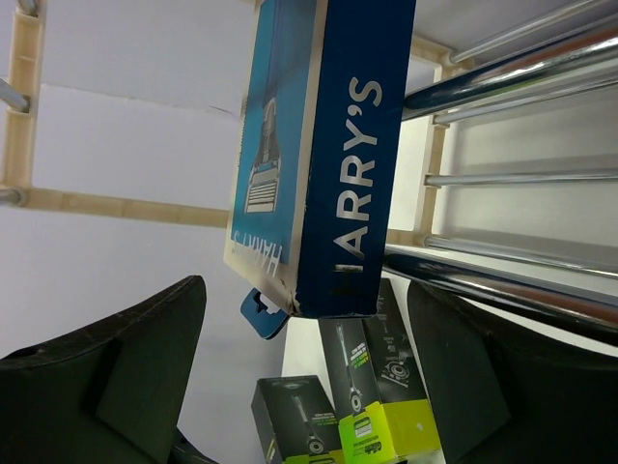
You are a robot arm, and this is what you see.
Relative to my fingers, the metal rail at column 586, row 313 is on my right.
For the fingertips to be even with the bright blue pack at column 323, row 106, the arm must advance 0.031 m.
The separation between the fingertips and the green box at column 387, row 424 measures 0.261 m.
